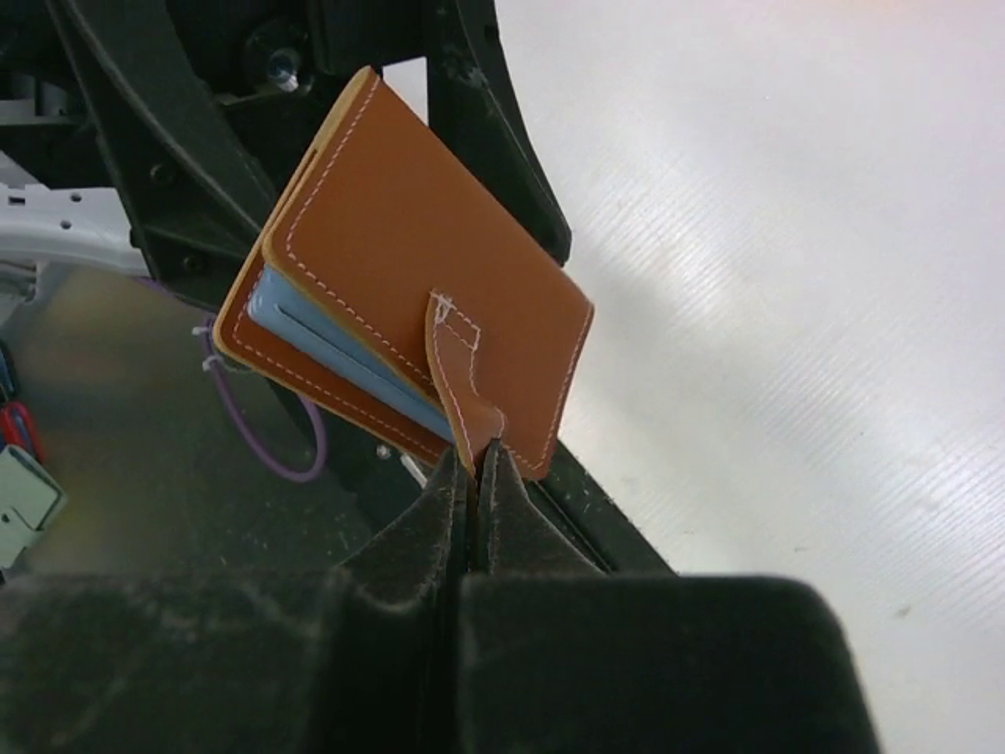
Is the breadth of the wallet seen at <393, 297> smaller than 32 mm? Return a boolean. False
